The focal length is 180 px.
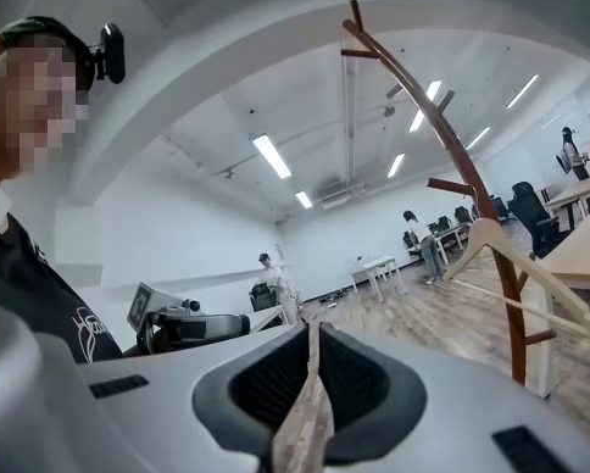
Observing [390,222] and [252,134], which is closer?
[252,134]

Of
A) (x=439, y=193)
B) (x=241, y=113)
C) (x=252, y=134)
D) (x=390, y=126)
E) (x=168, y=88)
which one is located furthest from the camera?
(x=439, y=193)

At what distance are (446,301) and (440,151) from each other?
18.044ft

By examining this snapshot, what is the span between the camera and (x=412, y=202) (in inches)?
199.23

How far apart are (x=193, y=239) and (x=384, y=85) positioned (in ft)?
12.785

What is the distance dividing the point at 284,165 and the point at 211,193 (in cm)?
151.6

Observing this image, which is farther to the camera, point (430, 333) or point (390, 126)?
point (390, 126)

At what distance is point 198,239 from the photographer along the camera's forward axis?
2657 mm

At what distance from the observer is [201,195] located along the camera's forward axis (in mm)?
3034

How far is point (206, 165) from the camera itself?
2.759 meters

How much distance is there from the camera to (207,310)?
2373 millimetres

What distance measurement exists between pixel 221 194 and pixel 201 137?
4.912ft

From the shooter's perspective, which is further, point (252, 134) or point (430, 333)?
point (252, 134)

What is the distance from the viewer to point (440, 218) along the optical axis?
4.633 meters

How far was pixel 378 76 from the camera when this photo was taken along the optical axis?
2.108 metres

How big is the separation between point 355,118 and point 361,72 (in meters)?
0.961

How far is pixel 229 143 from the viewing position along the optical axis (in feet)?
8.416

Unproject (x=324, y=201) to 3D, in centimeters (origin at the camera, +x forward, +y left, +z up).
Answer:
(569.2, -93.5, 110.2)

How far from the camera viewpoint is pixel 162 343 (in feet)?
0.702

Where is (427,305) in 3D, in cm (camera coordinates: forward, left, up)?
(216.1, -187.0, -101.4)

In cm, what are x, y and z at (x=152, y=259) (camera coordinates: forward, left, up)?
(183.4, 160.0, -25.7)

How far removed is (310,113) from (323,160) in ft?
5.051

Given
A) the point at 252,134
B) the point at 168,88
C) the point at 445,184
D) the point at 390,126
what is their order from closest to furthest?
1. the point at 445,184
2. the point at 168,88
3. the point at 252,134
4. the point at 390,126
